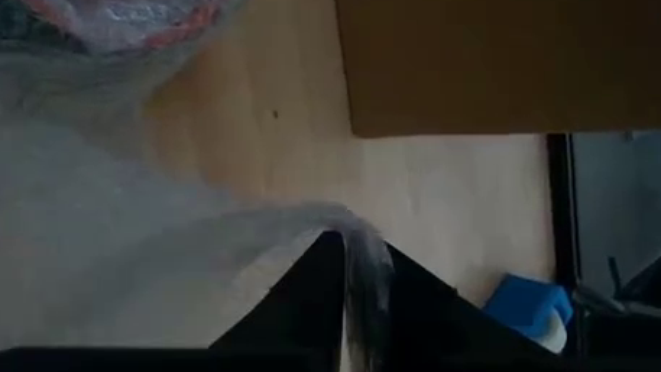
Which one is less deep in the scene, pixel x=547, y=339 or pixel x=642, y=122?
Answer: pixel x=642, y=122
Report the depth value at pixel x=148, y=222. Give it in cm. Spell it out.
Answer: twenty-six centimetres
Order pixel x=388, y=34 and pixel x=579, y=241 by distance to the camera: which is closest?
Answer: pixel x=388, y=34
